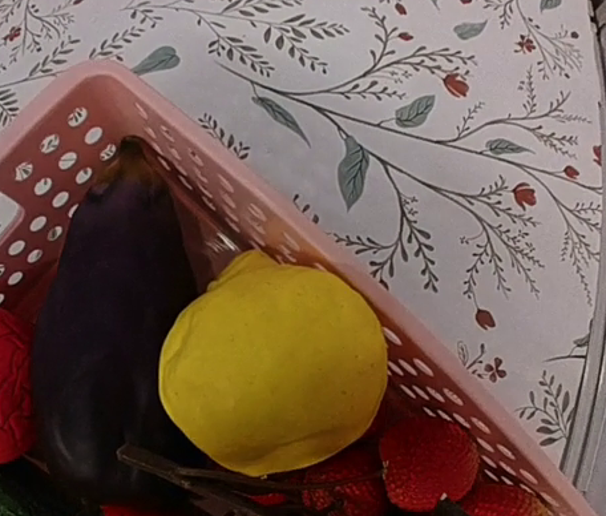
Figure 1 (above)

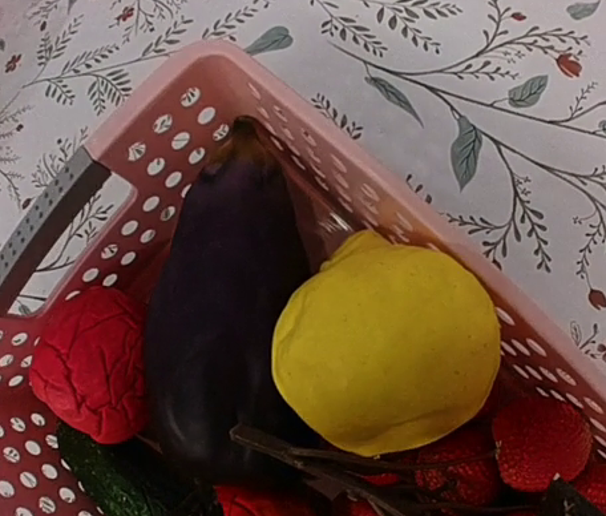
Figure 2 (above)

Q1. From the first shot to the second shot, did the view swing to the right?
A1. no

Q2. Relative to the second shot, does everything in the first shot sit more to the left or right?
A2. left

